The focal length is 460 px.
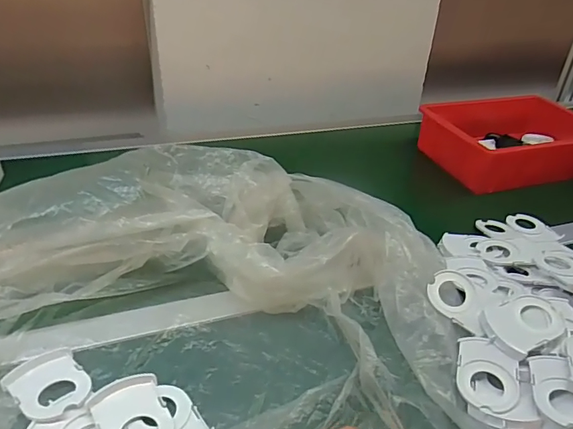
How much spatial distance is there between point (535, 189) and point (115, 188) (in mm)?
634

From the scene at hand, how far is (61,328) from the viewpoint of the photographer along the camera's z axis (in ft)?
1.588

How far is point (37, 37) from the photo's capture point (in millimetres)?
1491

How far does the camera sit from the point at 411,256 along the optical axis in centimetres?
49.9

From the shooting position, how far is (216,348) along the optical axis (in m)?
0.464

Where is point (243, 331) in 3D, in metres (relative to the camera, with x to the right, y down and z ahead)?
(-0.045, 0.123, 0.483)

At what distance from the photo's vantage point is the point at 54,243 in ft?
1.580

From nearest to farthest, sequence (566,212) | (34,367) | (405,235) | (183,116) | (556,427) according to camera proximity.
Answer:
(556,427)
(34,367)
(405,235)
(566,212)
(183,116)

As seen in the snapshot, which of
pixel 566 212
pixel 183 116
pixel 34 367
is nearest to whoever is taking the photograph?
pixel 34 367

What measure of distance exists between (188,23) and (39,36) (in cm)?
69.8

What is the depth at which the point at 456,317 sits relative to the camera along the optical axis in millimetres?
465

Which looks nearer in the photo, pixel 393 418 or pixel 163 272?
pixel 393 418

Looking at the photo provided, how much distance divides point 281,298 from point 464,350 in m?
0.193

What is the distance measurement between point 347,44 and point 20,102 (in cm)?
111.5

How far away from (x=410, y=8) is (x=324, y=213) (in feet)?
2.820

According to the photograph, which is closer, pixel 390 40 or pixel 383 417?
pixel 383 417

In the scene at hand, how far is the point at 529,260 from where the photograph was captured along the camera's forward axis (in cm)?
54.4

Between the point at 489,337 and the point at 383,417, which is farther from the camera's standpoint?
the point at 489,337

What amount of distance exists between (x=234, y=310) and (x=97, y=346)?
140 mm

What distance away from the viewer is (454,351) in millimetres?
439

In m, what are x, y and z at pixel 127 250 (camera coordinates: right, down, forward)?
(-0.171, 0.039, 0.504)

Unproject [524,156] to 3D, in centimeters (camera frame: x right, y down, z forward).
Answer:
(37.3, -9.1, 70.2)

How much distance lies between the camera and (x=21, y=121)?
5.311 feet
